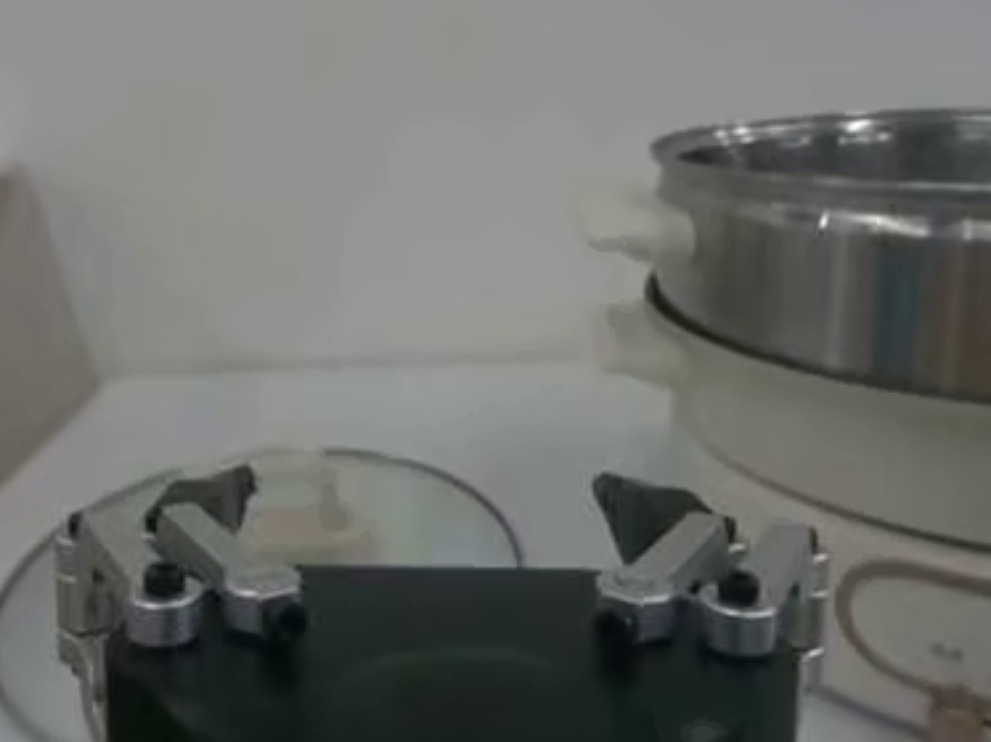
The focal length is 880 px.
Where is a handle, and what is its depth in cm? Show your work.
Location: (639, 229)
Opposite edges: (581, 227), (692, 227)
Span in pixels = 692 - 581 = 111 px
Real span ~ 4.8 cm
Depth = focal length * real span / span in pixels = 880 * 4.8 / 111 = 38.1 cm
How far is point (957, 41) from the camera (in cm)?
67.8
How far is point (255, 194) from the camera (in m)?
0.76
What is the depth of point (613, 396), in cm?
67.6
